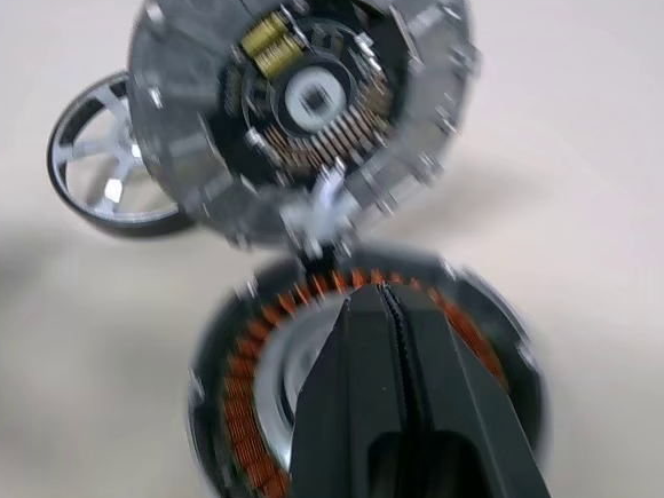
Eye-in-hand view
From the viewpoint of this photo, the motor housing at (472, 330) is 0.134m away.
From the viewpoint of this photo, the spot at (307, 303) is 0.142m away.
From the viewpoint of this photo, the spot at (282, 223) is 0.138m away.
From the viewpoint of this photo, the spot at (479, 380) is 0.067m away.
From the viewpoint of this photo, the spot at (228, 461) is 0.112m away.
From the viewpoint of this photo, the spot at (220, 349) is 0.130m away.
